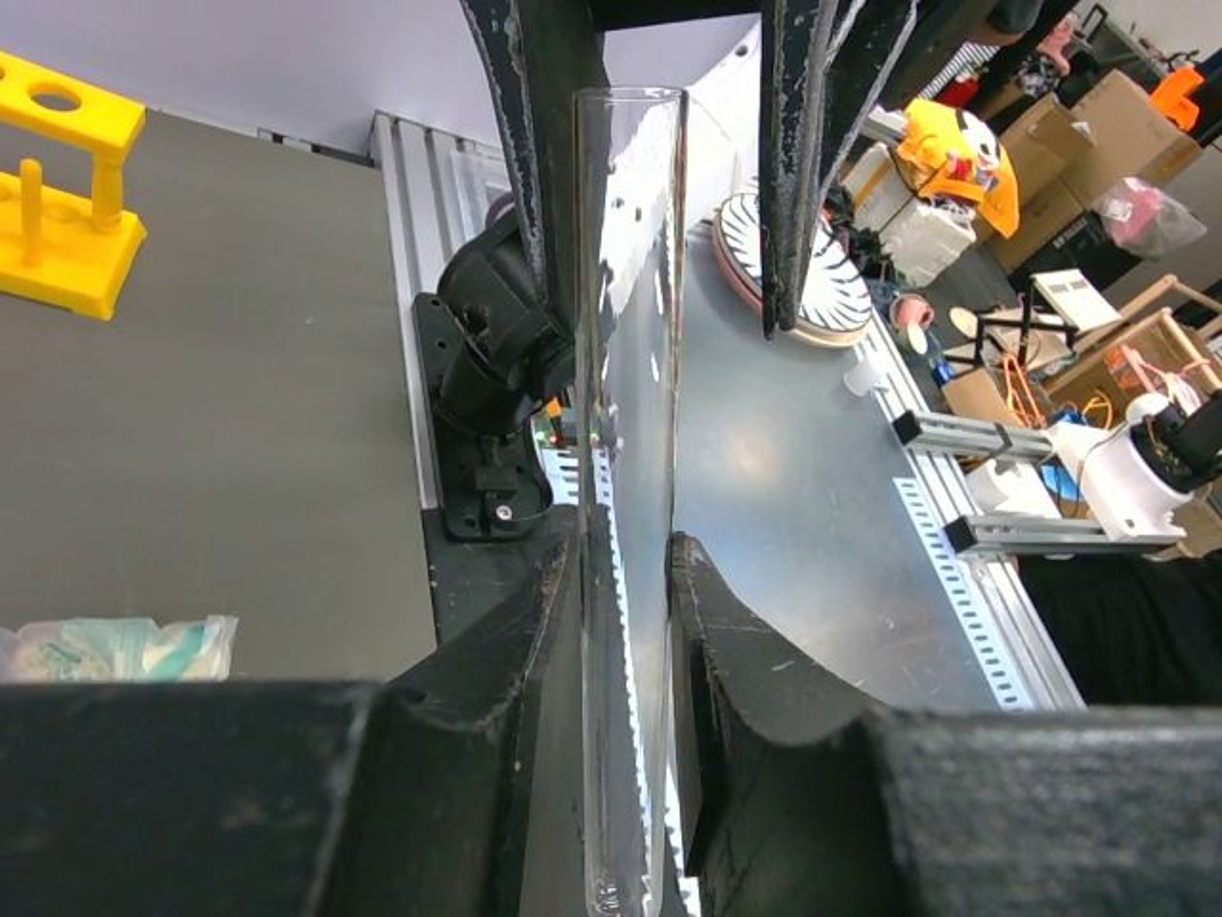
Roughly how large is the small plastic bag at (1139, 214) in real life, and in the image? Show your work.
Actual size ~ 37.3 cm
Edges: (1113, 188), (1175, 250)
Size in pixels = sqrt((1175 - 1113)**2 + (250 - 188)**2) = 88 px
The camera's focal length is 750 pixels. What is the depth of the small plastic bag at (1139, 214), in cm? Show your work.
Distance = focal length * actual size / size in pixels = 750 * 37.3 / 88 = 317.9 cm
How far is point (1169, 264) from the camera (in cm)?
336.2
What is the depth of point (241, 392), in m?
0.44
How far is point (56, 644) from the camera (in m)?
0.30
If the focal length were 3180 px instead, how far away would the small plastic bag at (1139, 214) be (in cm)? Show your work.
Distance = focal length * actual size / size in pixels = 3180 * 37.3 / 88 = 1347.9 cm
